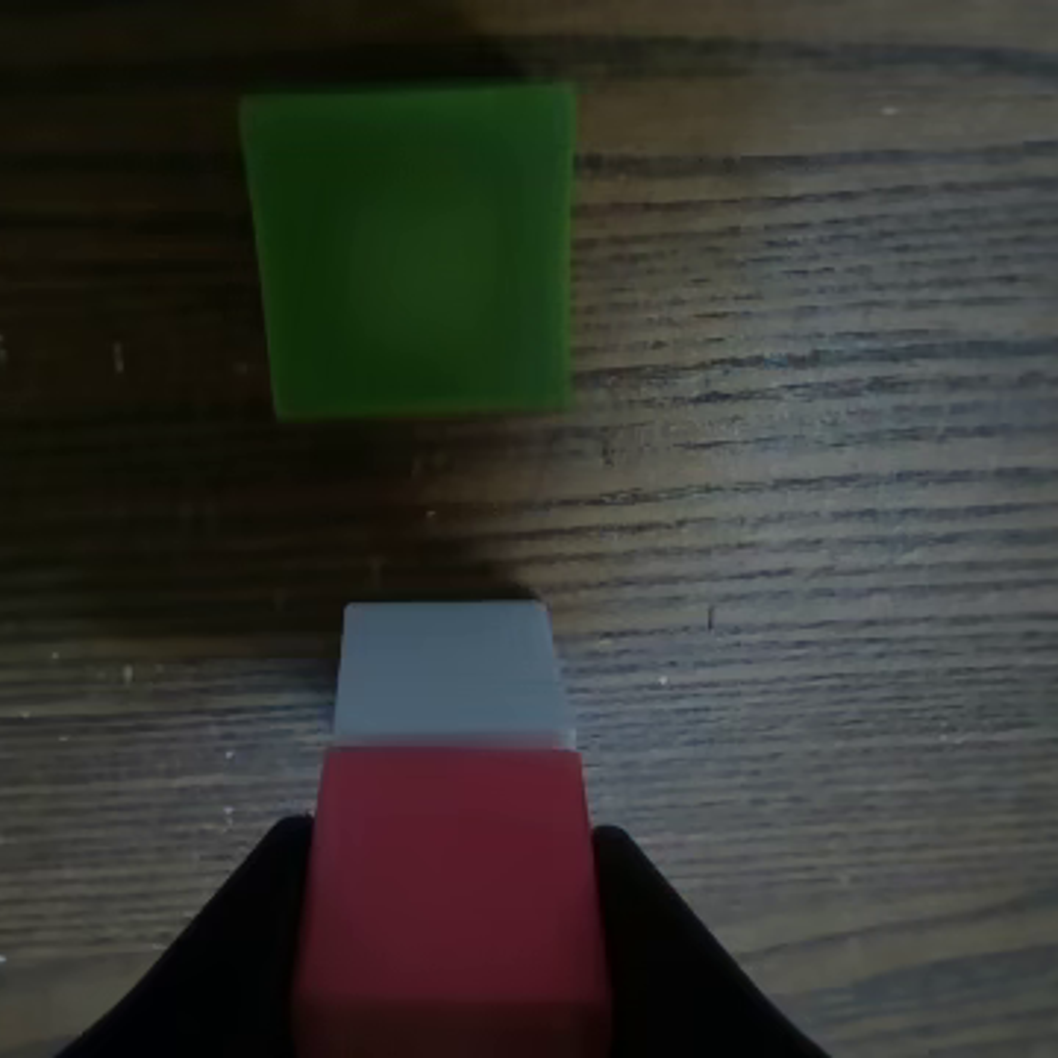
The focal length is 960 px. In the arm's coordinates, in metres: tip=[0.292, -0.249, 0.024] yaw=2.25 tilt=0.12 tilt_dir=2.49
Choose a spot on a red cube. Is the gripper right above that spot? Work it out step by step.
Red cube: pixel (448, 968)
Where the gripper would land: (427, 682)
Error right in the image ≈ 0.000 m
Error up in the image ≈ 0.011 m, after correcting for the viewing angle (in raw pixels, the point is below the landing spot)
Image right, in the arm's axes = (cos(yaw), sin(yaw)) = (cos(2.25), sin(2.25)) = (-0.628, 0.778)
Image up, in the arm's axes = (-sin(yaw), cos(yaw)) = (-0.778, -0.628)
Move = error right × image right + error up × image up = 0.000 × (-0.628, 0.778) + 0.011 × (-0.778, -0.628) = (-0.009, -0.007) m
Goal = tip + move = (0.292, -0.249) + (-0.009, -0.007) = (0.283, -0.256) m
Distance to move = √((-0.009)² + (-0.007)²) = 0.011 m
Lined up (within 0.02 m)? 0.011 < 0.02, so yes
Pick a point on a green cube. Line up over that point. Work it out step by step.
Green cube: pixel (409, 177)
Where the gripper would land: (427, 682)
Error right in the image ≈ -0.001 m
Error up in the image ≈ 0.067 m
Image right, in the arm's axes = (cos(yaw), sin(yaw)) = (cos(2.25), sin(2.25)) = (-0.628, 0.778)
Image up, in the arm's axes = (-sin(yaw), cos(yaw)) = (-0.778, -0.628)
Move = error right × image right + error up × image up = -0.001 × (-0.628, 0.778) + 0.067 × (-0.778, -0.628) = (-0.051, -0.043) m
Goal = tip + move = (0.292, -0.249) + (-0.051, -0.043) = (0.241, -0.292) m
Distance to move = √((-0.051)² + (-0.043)²) = 0.067 m
Lined up before moving (within 0.02 m)? 0.067 ≥ 0.02, so no
